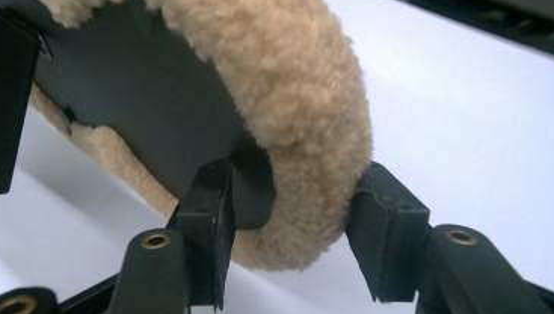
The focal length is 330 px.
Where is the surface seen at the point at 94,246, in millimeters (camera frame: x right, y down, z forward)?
(-108, 53, 187)

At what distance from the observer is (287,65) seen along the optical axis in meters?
0.071

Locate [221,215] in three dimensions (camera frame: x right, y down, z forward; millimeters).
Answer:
(-13, 13, 75)

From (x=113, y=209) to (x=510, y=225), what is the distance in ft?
0.890

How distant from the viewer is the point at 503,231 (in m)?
0.234

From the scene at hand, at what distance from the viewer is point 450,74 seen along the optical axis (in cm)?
33.9

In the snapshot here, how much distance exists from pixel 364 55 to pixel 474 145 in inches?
5.30

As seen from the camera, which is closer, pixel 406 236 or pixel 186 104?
pixel 406 236

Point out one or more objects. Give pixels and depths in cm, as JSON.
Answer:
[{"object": "fleece roll", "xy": [281, 80], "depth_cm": 7.2}]

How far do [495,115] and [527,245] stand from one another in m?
0.129

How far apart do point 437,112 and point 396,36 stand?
4.55 inches

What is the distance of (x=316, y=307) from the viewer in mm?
186

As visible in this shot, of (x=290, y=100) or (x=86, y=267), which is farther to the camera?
(x=86, y=267)

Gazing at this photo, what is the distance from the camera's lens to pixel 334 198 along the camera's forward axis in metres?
0.085

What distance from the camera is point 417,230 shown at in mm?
73

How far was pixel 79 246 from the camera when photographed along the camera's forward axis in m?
0.186

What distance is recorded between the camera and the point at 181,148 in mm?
137

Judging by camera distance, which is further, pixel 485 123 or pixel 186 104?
pixel 485 123
